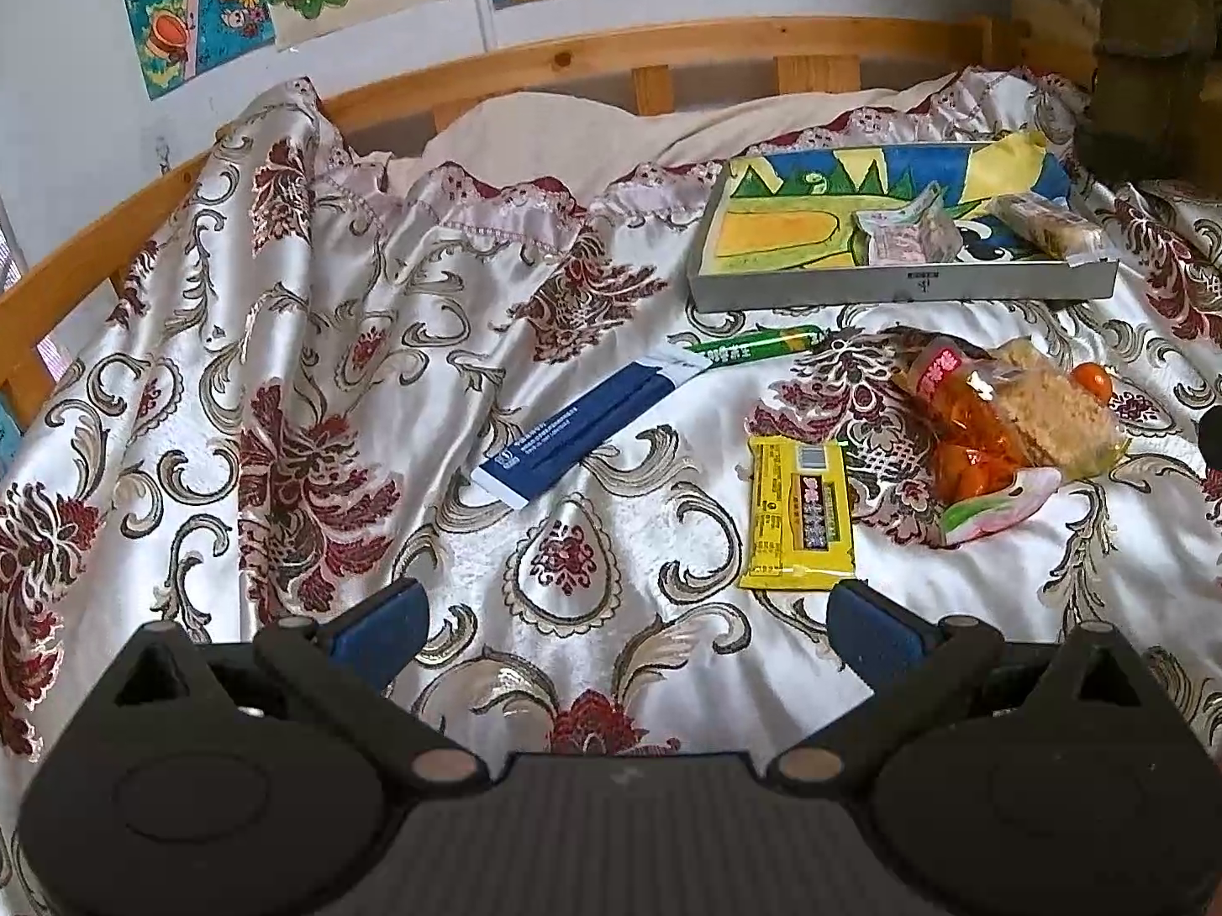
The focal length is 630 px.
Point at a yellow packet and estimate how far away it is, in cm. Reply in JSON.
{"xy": [798, 513], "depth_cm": 30.5}
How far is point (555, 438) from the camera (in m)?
0.37
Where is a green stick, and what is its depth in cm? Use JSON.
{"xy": [753, 346], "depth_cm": 42.5}
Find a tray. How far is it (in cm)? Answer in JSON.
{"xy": [901, 287], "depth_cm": 42.6}
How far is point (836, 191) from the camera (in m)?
0.58
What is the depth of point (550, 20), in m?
0.69
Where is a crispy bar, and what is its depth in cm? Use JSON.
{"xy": [1053, 413], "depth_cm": 30.9}
